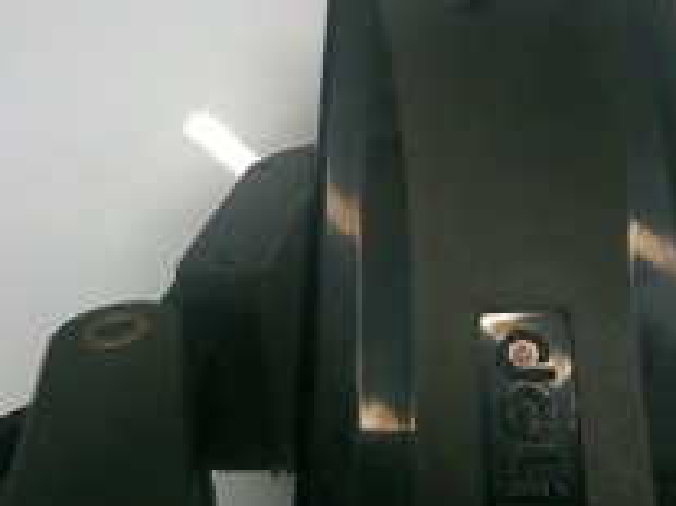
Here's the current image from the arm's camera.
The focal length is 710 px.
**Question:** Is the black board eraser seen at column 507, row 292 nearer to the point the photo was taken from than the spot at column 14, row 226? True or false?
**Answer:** True

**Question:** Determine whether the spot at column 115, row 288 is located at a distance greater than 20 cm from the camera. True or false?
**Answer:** False

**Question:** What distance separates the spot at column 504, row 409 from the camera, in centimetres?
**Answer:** 7.2

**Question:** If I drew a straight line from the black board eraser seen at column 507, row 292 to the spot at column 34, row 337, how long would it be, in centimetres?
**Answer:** 7.4

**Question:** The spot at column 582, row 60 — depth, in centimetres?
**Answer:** 8.5

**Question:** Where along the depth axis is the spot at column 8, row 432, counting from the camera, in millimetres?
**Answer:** 72

